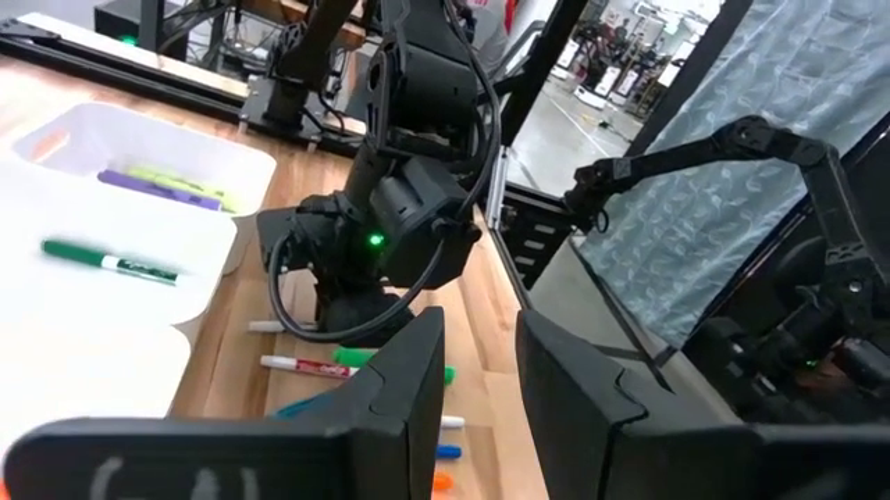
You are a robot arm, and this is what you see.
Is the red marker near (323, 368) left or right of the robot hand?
left
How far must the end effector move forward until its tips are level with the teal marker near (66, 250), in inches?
10.4 in
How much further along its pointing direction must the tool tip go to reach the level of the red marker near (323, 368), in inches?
9.8 in
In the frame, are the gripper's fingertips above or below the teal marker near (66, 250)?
below
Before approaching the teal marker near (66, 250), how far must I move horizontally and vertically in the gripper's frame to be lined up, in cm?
34.1 cm to the left, then 7.4 cm down
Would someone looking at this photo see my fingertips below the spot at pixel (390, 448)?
no
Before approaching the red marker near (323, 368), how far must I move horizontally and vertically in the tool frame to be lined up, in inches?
4.9 in to the left, then 7.1 in down
